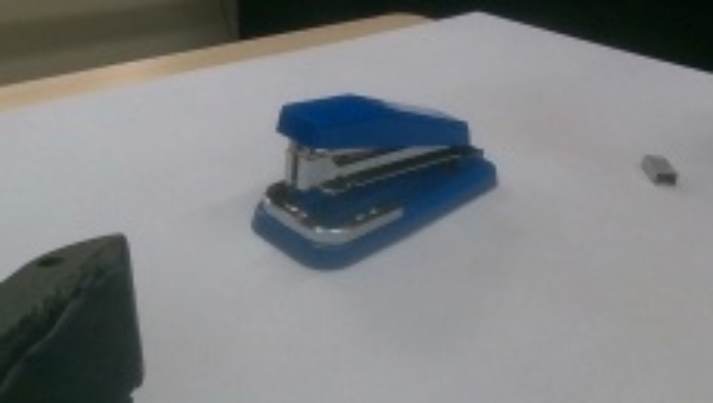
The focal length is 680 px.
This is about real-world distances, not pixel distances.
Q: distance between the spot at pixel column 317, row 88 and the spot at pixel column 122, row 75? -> 6.8 in
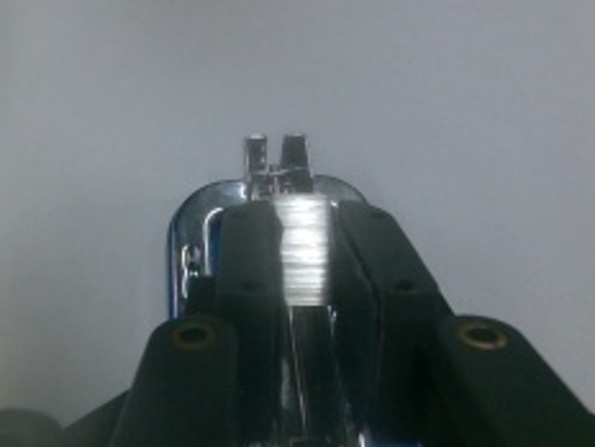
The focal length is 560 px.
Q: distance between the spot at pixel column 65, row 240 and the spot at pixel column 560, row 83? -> 6.7 in
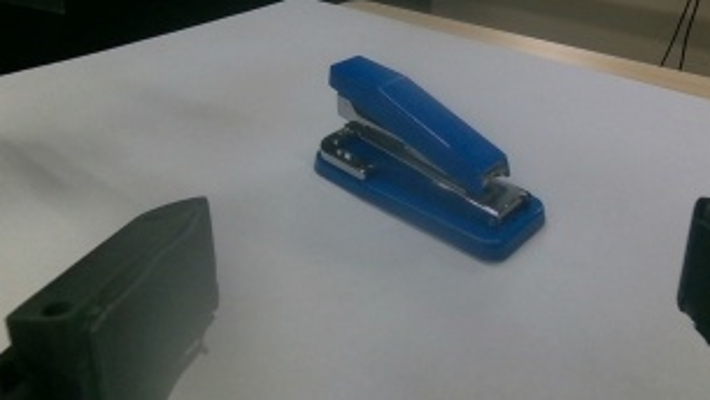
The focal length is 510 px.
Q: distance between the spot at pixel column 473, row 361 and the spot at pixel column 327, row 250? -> 3.5 in
